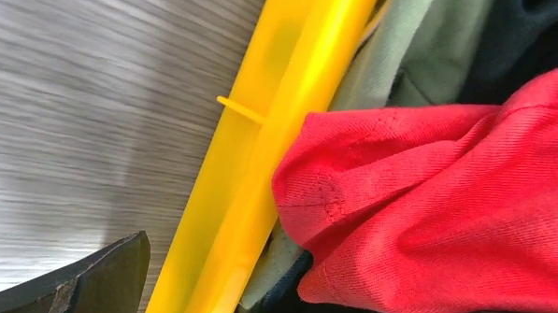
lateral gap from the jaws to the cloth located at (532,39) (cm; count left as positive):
-8.4
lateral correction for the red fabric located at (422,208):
right
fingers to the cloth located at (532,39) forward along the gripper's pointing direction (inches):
0.9
